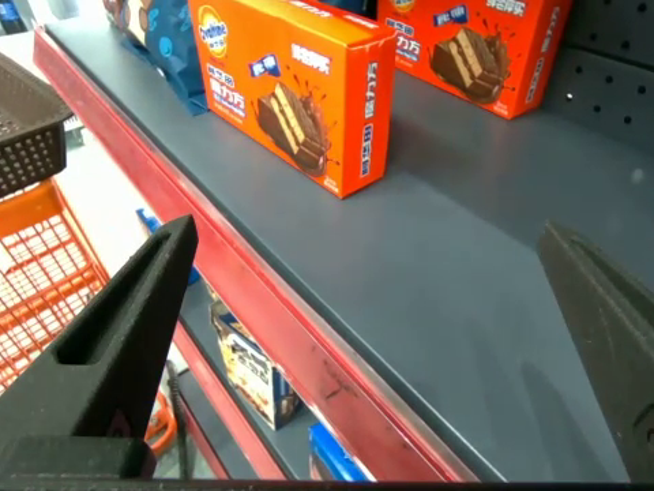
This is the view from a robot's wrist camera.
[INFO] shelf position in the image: <451, 273>
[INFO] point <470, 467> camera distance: 0.20 m
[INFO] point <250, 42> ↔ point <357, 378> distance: 0.24 m
